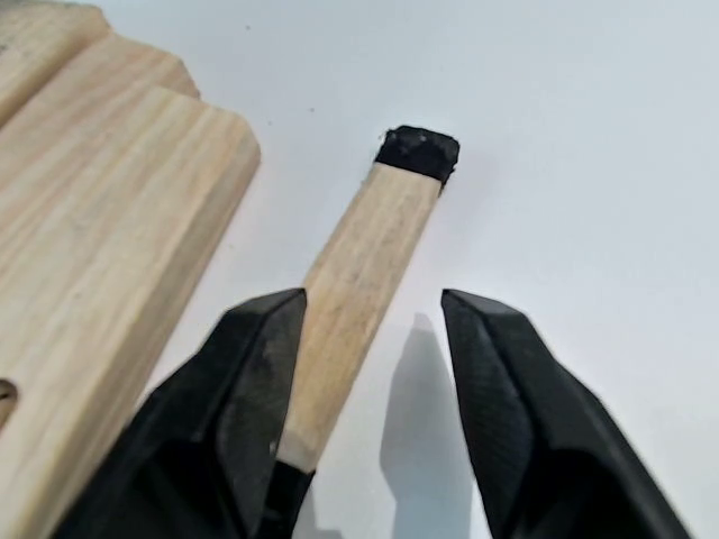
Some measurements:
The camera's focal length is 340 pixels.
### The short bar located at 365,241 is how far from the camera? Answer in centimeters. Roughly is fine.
The short bar located at 365,241 sits about 11 centimeters away.

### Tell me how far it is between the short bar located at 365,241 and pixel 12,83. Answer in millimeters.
Just about 131 millimeters.

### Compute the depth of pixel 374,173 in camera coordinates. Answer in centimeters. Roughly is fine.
12 centimeters, roughly.

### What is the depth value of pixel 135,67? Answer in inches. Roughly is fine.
Its depth is about 5 inches.

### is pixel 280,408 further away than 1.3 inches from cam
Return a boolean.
true

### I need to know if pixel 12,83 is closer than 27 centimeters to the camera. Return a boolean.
true

